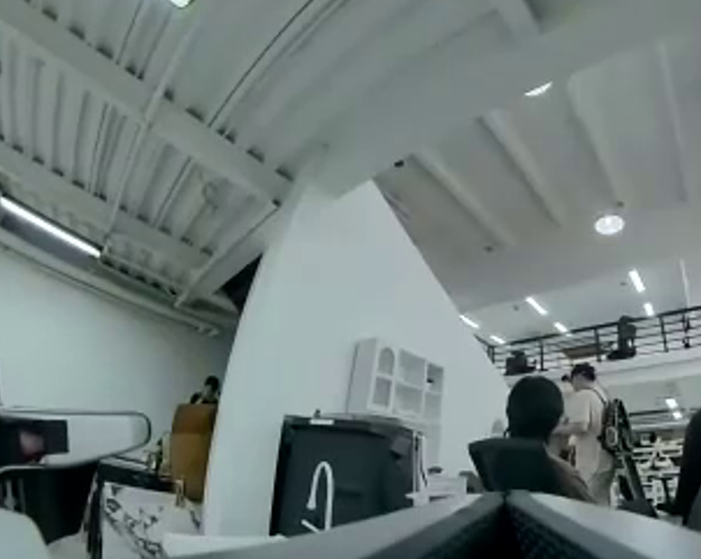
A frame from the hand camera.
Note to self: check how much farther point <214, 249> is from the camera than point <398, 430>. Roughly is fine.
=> 7 ft
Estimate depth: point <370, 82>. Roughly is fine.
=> 6 ft
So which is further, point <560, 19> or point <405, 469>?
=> Point <405, 469>
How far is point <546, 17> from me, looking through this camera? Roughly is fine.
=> 4 ft
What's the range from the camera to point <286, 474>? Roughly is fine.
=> 5 ft
